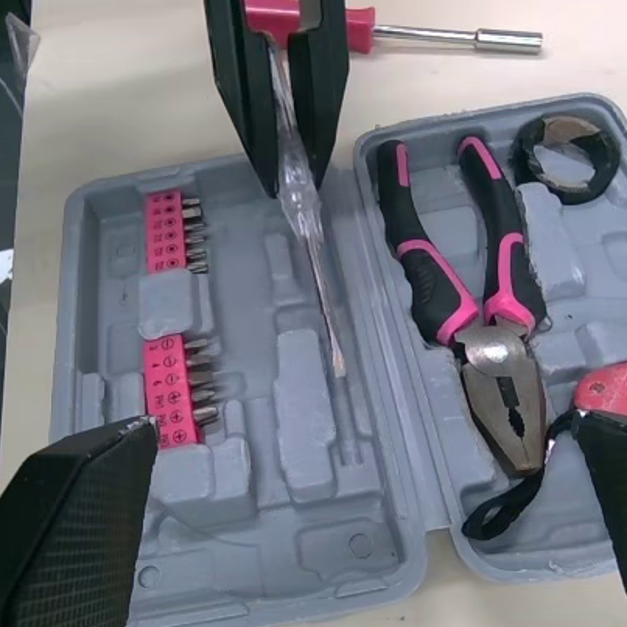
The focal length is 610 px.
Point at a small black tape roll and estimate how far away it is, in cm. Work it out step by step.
Position in the image: (551, 131)
Opposite edges: (516, 135), (611, 178)
Span in the image = sqrt((611 - 516)**2 + (178 - 135)**2) = 104 px
True span ~ 4.3 cm
Depth = focal length * true span / span in the image = 610 * 4.3 / 104 = 25.2 cm
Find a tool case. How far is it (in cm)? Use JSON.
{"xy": [296, 517], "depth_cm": 20.8}
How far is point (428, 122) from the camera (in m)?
0.264
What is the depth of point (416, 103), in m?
0.314
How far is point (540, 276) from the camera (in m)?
0.228
